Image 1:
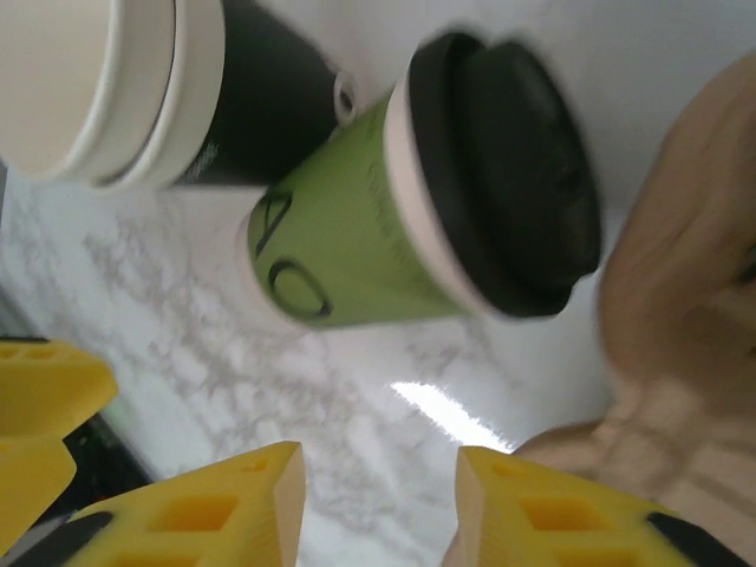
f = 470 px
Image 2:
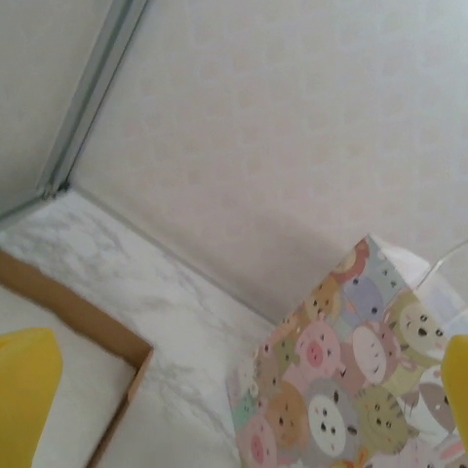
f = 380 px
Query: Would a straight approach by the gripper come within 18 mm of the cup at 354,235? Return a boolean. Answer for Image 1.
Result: False
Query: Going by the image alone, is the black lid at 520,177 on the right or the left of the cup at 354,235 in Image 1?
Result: right
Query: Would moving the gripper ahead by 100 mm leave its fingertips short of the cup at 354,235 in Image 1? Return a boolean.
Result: False
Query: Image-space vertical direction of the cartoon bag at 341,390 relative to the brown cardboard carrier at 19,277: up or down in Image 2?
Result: down
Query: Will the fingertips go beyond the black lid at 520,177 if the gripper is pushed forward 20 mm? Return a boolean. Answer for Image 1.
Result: False
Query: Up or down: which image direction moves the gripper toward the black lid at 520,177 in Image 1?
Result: up
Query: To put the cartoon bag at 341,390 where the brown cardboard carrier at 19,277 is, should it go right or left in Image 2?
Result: left
